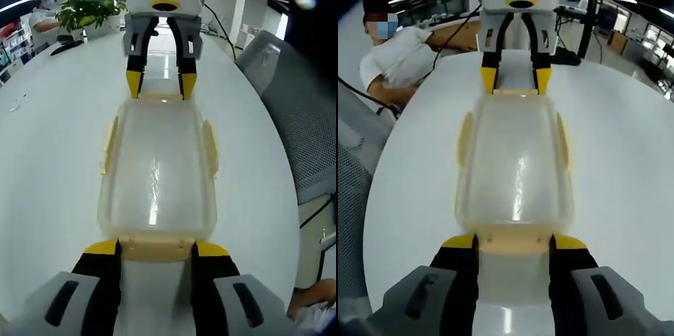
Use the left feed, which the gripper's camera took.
- I need to know which is nearer the camera, the spot at pixel 242,121 or the spot at pixel 116,56.
= spot at pixel 242,121
- How much distance lies between the spot at pixel 242,121 and the spot at pixel 131,109, point to point? (Unit: centimetres)
= 16.8
- Need depth of the spot at pixel 172,182 from the camera. (Unit: centimetres)
= 14.1
- How far is the spot at pixel 131,109 from me, looking through this camera? (Unit: centimetres)
= 17.6
- What depth does the camera see the spot at pixel 256,87 at? (Unit: centimetres)
= 30.8
- what depth is the spot at pixel 40,212 at
(Unit: centimetres)
= 11.8
- Estimate how far from the lens the spot at pixel 211,151 is. (Unit: centimetres)
= 15.9
- How far do you reckon the spot at pixel 40,212 is from the spot at pixel 172,182? (Unit: centimetres)
= 15.7
